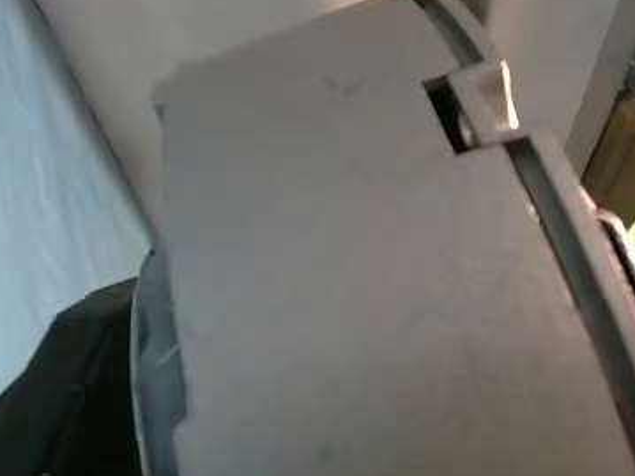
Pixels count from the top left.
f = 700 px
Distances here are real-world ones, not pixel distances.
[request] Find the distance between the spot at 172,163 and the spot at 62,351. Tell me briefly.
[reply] Best guess: 2.3 centimeters.
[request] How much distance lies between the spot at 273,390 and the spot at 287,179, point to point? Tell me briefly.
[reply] 2.1 centimeters
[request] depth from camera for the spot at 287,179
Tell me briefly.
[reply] Roughly 7.0 centimeters from the viewpoint.
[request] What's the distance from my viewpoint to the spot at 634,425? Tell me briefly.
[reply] Estimated at 6.2 centimeters.
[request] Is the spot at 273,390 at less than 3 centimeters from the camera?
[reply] no
